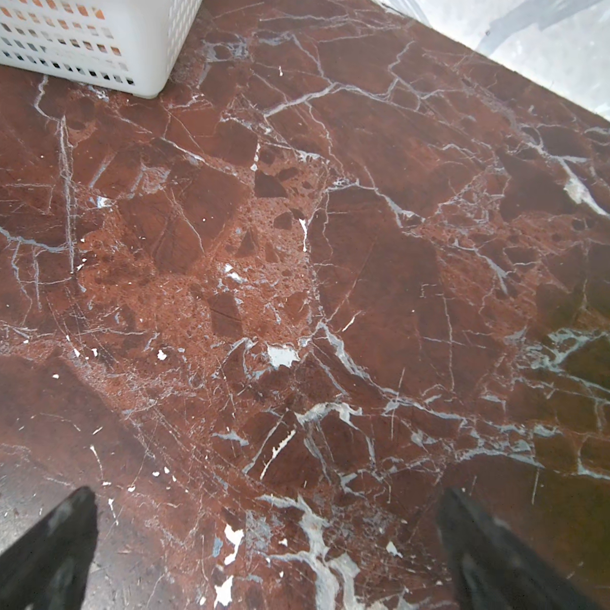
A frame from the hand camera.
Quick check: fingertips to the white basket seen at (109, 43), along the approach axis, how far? 25.7 cm.
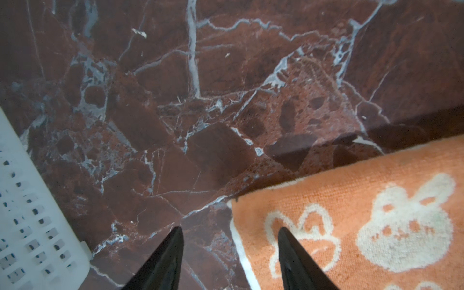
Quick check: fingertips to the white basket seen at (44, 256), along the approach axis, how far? 1.5 cm.
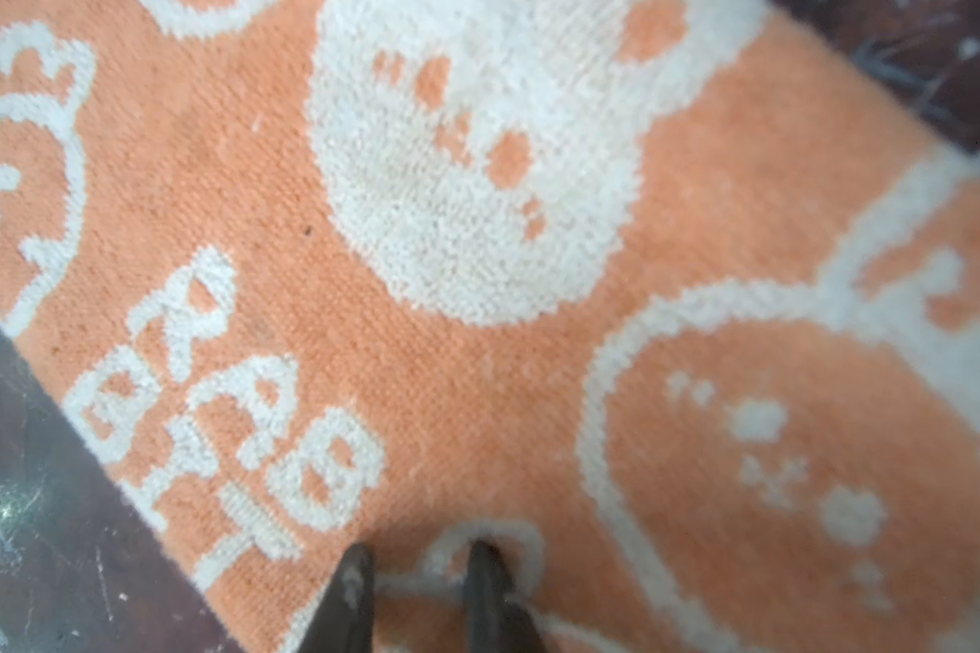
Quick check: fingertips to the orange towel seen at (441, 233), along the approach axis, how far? 1.3 cm.
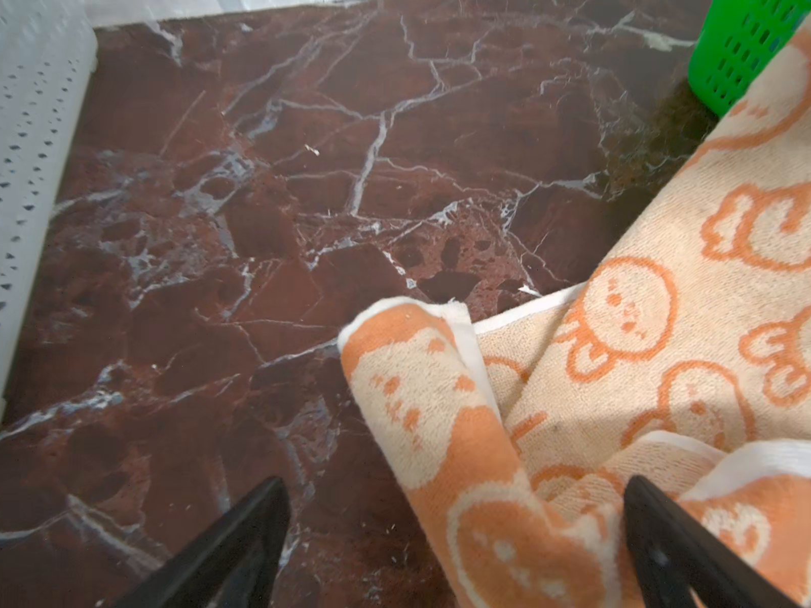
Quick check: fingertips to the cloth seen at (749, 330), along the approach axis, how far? 6.4 cm.
